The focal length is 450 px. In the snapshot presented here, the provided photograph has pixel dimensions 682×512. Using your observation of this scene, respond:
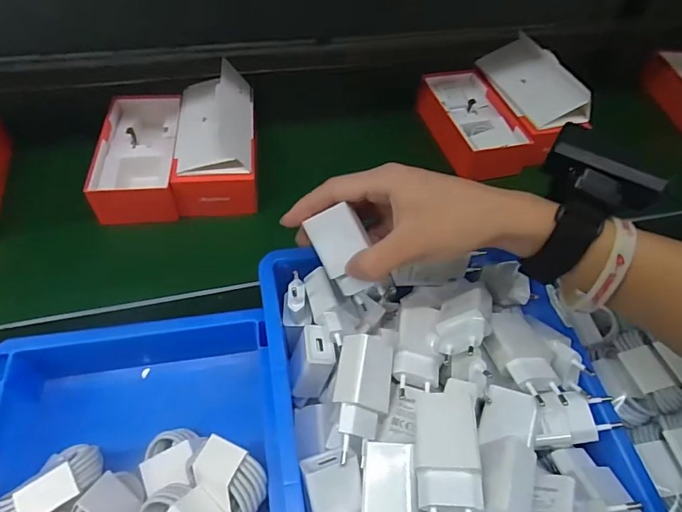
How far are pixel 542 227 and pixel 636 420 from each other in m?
0.185

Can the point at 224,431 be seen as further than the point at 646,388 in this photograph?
Yes

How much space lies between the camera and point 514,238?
0.287 metres

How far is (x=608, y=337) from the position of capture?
0.380 metres

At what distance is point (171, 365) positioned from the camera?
15.76 inches

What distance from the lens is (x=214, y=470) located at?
312mm

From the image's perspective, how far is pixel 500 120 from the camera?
61.1 cm

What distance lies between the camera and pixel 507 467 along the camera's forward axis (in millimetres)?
261

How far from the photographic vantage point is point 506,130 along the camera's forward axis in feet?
1.958

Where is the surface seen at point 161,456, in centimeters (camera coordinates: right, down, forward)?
(-13.5, 15.2, 34.0)

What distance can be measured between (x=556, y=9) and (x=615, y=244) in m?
1.578

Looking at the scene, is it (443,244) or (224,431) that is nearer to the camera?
(443,244)

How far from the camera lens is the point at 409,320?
1.144ft

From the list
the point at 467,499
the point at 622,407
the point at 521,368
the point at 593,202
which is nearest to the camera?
the point at 467,499

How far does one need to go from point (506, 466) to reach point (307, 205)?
206 mm

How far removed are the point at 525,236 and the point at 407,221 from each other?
0.074 meters

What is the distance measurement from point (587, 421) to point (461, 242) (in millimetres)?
155

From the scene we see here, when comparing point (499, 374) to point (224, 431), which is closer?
point (499, 374)

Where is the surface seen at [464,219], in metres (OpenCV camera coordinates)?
(0.079, -0.024, 0.289)

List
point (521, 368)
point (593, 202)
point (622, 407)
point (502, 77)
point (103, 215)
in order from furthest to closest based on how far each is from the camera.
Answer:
point (502, 77) > point (103, 215) > point (622, 407) > point (521, 368) > point (593, 202)

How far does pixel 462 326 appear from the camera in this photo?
0.326m

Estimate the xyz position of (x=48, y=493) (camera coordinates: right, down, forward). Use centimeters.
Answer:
(-18.9, 15.3, 29.1)

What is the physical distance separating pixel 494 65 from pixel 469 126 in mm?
117
